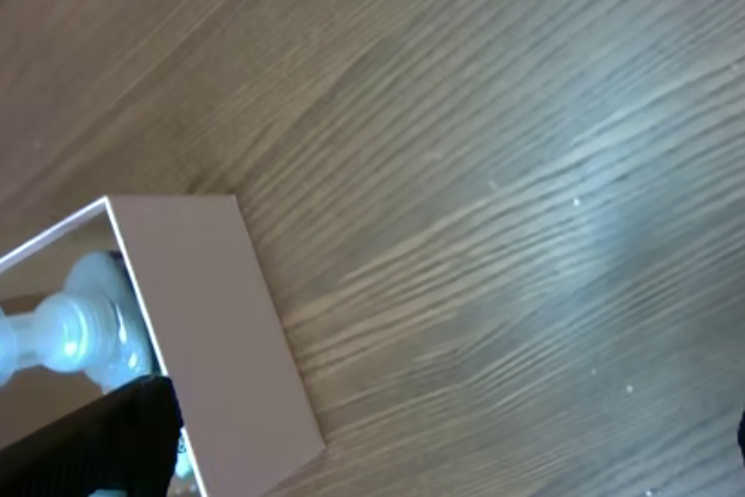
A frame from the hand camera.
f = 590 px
Query: Say how far the tool tip is from the bottle at x=46, y=333. [centimetres] Tell me briefly.
Result: The distance from the fingertips to the bottle at x=46, y=333 is 28.8 centimetres.
Query: I want to know the distance between the gripper fingertips and the container at x=229, y=327. [centimetres] Tell me briefly.
Result: Measured from the fingertips, the container at x=229, y=327 is 30.3 centimetres away.
